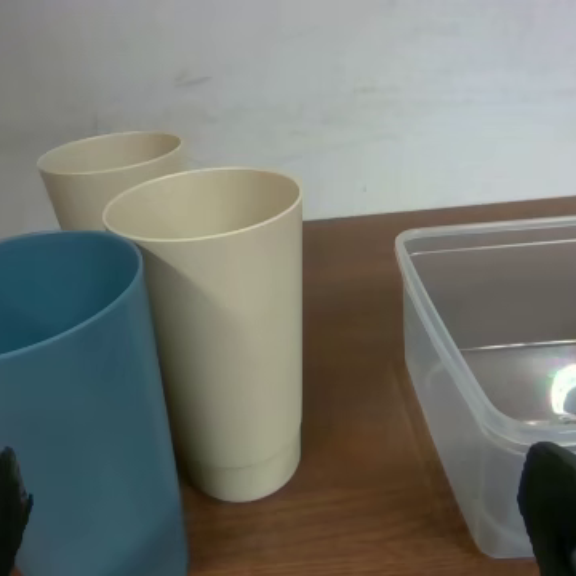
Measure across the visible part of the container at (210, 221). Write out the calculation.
Actual size ≈ 18.0 cm
Opposite edges: (203, 170), (203, 490)
Size in the image = 490 - 170 = 320 px
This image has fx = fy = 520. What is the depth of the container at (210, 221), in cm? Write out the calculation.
Depth = focal length * actual size / size in the image = 520 * 18.0 / 320 = 29.2 cm
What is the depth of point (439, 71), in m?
0.576
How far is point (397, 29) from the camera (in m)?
0.554
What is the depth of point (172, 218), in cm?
28.3
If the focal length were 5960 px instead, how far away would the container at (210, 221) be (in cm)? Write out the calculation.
Depth = focal length * actual size / size in the image = 5960 * 18.0 / 320 = 335.2 cm
